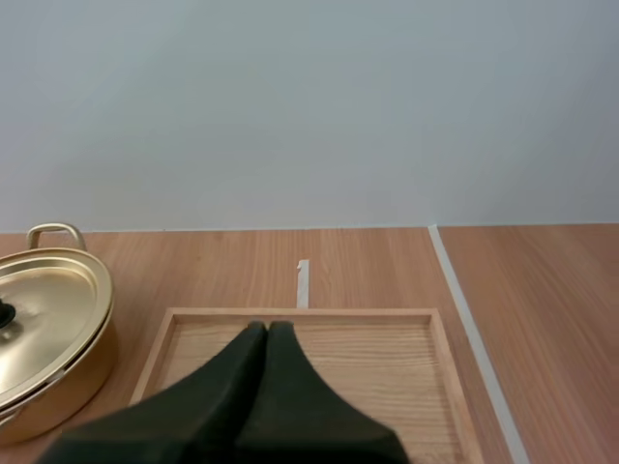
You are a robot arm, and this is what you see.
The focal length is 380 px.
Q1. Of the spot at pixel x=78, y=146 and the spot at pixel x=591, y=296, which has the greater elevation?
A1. the spot at pixel x=78, y=146

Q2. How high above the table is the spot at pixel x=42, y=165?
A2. 10.0cm

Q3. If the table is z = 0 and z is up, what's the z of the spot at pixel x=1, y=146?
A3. 12.5cm

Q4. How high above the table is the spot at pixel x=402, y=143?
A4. 11.4cm

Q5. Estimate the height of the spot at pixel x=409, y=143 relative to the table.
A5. 11.4cm

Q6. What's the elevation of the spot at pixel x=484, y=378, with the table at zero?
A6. 0.0cm

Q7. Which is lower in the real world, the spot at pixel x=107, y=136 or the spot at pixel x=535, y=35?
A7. the spot at pixel x=107, y=136

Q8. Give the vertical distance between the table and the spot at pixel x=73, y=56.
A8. 21.5cm

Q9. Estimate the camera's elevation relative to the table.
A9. 30.7cm

